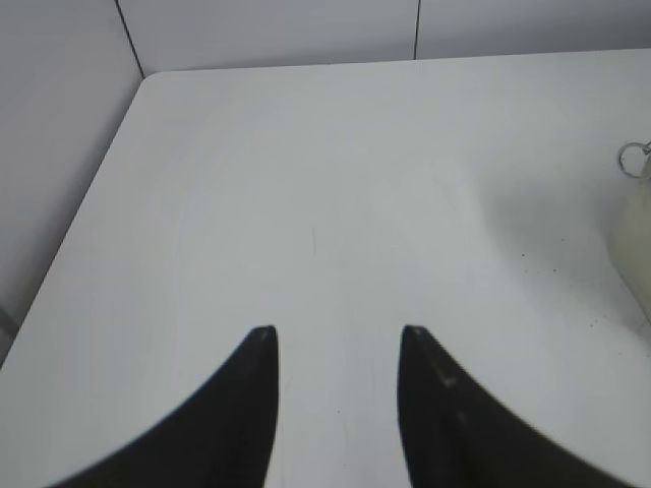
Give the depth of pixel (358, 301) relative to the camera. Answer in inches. 16.9 inches
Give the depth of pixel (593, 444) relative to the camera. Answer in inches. 13.4 inches
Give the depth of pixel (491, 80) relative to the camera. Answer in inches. 25.2 inches
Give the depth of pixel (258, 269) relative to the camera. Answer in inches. 18.2 inches
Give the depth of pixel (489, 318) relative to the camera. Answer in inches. 16.1 inches
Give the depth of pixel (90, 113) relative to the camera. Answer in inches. 24.1 inches
